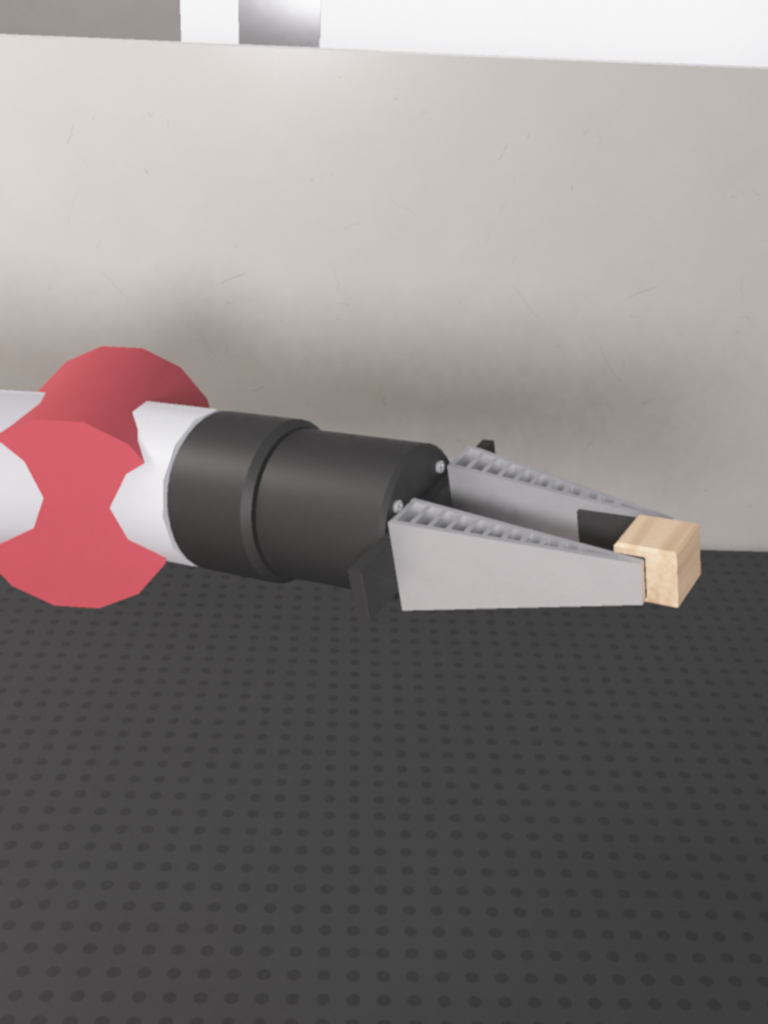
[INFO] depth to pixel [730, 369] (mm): 982
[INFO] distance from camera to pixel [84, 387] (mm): 528
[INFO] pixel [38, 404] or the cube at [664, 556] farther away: pixel [38, 404]
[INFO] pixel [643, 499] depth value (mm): 1033
